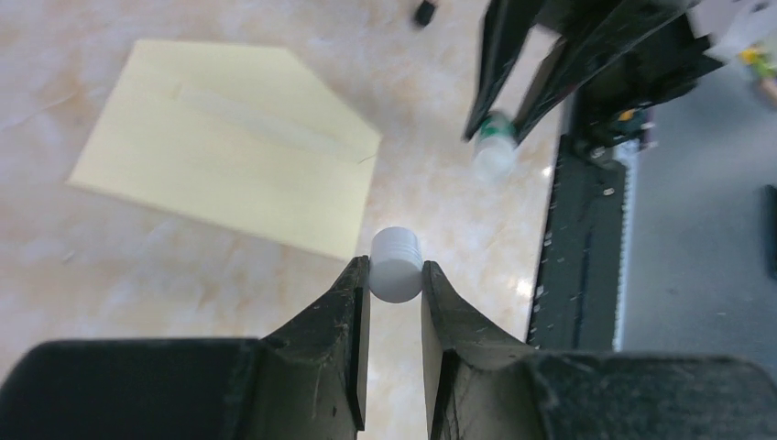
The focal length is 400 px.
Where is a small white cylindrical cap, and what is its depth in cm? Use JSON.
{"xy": [395, 254], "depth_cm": 13.5}
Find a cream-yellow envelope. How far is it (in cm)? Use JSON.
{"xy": [230, 144], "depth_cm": 33.3}
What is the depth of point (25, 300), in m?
0.26
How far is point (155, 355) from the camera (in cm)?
3.3
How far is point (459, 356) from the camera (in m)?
0.06
